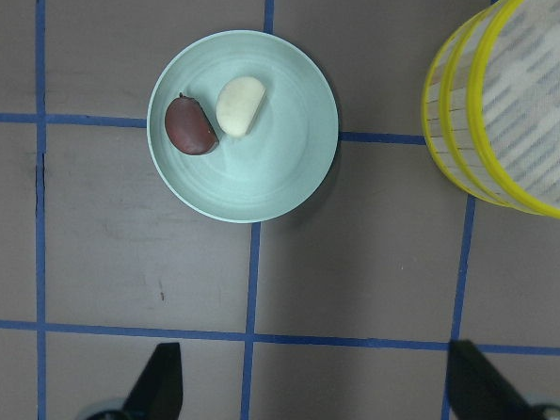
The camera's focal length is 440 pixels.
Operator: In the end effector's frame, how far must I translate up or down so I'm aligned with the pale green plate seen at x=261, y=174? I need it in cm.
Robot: 4.6 centimetres up
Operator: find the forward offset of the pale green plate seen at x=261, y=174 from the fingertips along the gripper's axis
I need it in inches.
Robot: Around 12.9 inches
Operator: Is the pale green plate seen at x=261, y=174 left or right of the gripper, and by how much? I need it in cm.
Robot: 3.1 centimetres to the left
